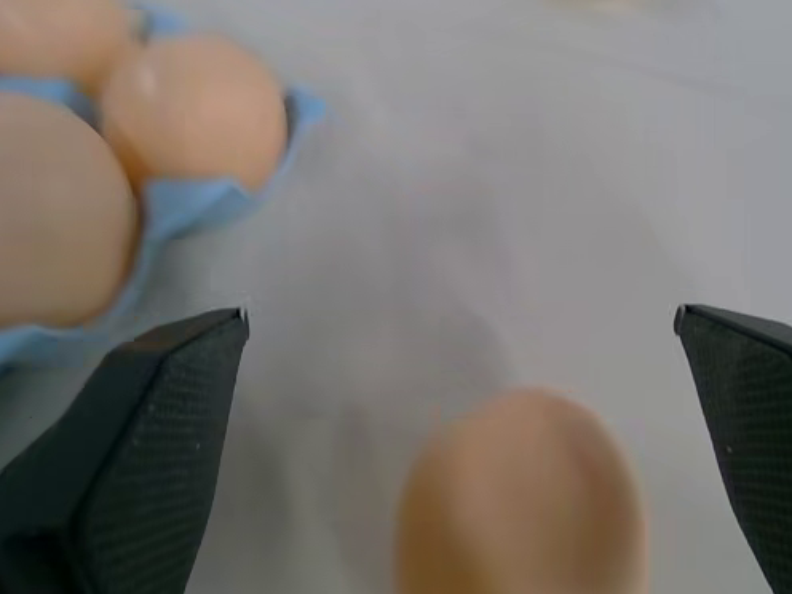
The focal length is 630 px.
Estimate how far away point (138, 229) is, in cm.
13.4
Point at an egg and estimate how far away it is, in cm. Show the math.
Location: (521, 545)
Opposite edges: (398, 531), (645, 531)
Size in the image = 645 - 398 = 247 px
Actual size ~ 4.1 cm
Depth = focal length * actual size / size in the image = 630 * 4.1 / 247 = 10.5 cm
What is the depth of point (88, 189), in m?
0.12
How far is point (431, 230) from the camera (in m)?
0.17
